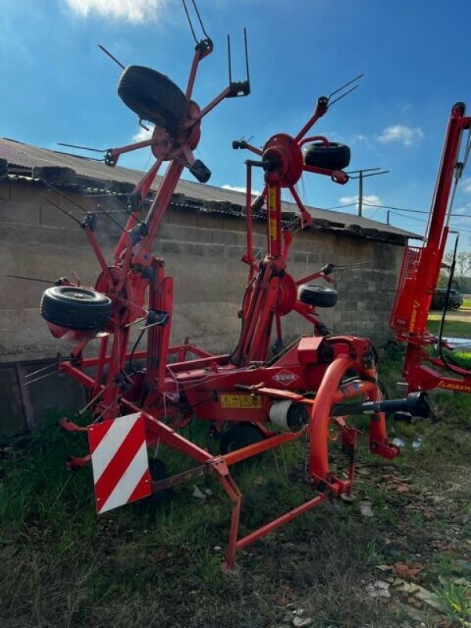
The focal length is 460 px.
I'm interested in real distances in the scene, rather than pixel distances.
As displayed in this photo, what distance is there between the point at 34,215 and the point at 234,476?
10.6 ft

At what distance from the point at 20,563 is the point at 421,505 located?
114 inches

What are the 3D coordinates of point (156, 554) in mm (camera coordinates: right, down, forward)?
(-494, 1506, 2865)

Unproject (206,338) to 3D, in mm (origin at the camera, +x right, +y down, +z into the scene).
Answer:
(-384, 332, 6141)

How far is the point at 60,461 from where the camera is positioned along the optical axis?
12.6 feet

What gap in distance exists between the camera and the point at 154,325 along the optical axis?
10.6 ft

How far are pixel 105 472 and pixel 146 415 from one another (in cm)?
59

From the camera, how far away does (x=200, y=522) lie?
3.17m

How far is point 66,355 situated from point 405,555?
3.71 metres

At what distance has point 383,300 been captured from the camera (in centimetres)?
873

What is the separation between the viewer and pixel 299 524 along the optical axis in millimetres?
3240

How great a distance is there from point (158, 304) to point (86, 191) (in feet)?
6.75

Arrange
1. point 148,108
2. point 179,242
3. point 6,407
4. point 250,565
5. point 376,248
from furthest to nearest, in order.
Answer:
point 376,248 → point 179,242 → point 6,407 → point 148,108 → point 250,565

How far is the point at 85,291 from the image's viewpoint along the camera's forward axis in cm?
323

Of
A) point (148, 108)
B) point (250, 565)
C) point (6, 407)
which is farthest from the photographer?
point (6, 407)

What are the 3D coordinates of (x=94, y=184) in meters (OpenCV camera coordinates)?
(-1.48, -1.37, 4.82)

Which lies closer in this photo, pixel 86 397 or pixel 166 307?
pixel 166 307

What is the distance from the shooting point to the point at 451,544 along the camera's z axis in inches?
122

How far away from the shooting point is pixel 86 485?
11.3 feet

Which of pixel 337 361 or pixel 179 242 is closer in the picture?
pixel 337 361

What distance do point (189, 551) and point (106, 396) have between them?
1.26 meters

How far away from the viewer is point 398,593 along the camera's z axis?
101 inches

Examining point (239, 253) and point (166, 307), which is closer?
point (166, 307)
